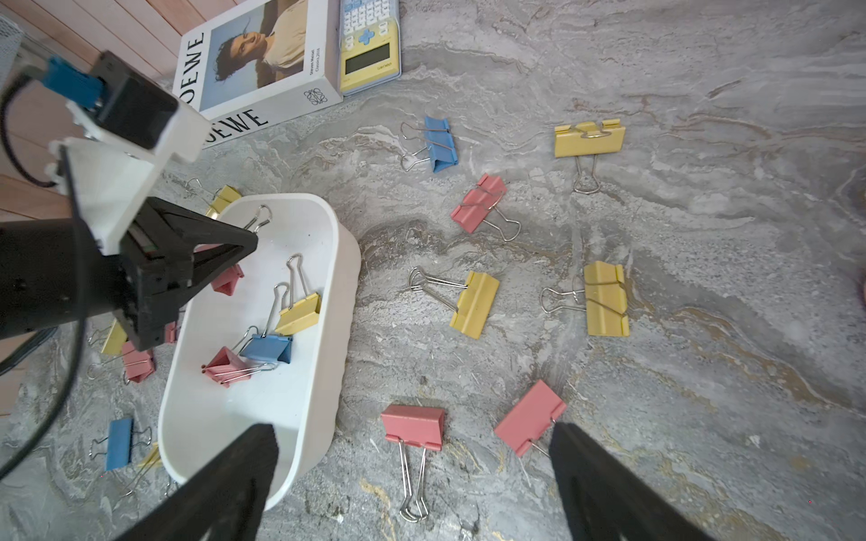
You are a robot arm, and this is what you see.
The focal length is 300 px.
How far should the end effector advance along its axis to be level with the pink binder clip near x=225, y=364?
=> That'd be 0.16 meters.
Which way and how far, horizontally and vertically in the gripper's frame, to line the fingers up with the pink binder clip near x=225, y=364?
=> The gripper should go 0.19 meters left and 0.13 meters down.
